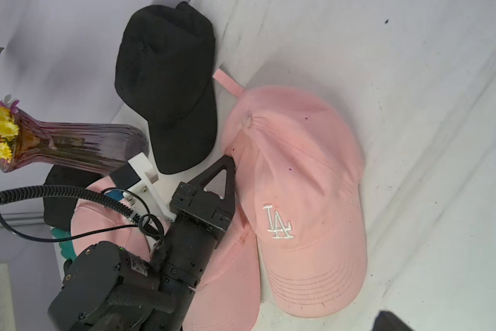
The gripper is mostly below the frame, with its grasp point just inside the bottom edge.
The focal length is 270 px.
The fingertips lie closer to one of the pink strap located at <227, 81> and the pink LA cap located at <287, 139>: the pink LA cap.
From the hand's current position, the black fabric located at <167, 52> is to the left.
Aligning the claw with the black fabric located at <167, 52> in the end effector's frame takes 12.2 centimeters to the left and 6.6 centimeters up.
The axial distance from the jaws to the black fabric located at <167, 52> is 37.3 centimeters.
